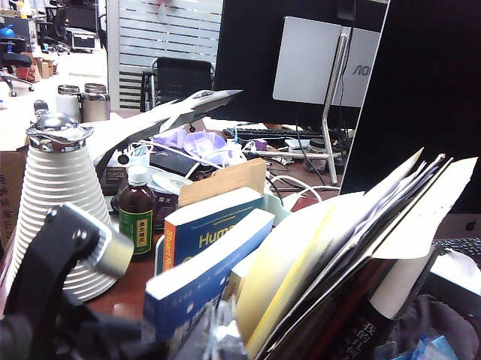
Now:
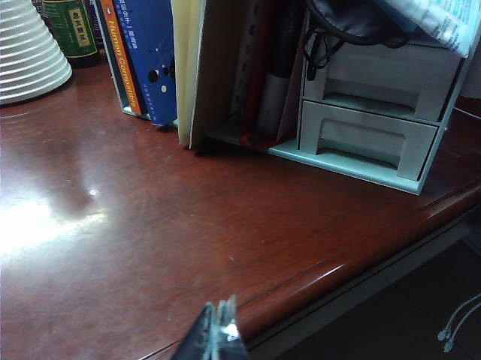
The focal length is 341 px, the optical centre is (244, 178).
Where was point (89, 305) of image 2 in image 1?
out of view
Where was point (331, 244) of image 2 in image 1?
out of view
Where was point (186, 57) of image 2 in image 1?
out of view
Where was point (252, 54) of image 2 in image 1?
out of view
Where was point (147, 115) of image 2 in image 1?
out of view
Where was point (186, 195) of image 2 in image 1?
out of view
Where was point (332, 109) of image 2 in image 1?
out of view
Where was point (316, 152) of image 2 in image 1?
out of view
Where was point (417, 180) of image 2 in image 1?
out of view
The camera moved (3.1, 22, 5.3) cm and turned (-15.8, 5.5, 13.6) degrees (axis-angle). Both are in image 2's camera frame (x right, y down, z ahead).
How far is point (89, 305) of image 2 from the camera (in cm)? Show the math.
Same point in image 1: out of view, so can't triangulate
Estimated depth ≈ 23.5 cm
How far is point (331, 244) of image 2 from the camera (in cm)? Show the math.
Same point in image 1: out of view, so can't triangulate
Estimated depth ≈ 27.3 cm
